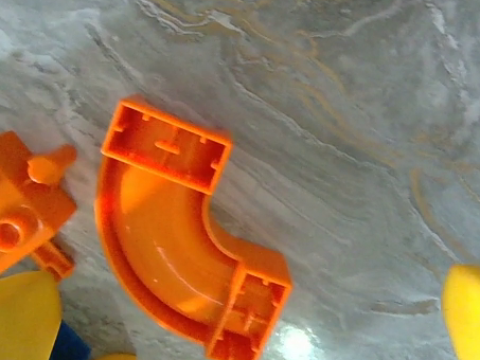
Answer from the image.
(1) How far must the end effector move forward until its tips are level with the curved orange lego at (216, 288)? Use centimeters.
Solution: 2.2
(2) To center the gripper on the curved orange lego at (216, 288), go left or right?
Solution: left
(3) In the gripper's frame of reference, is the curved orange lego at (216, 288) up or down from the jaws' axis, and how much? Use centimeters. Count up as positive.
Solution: -2.3
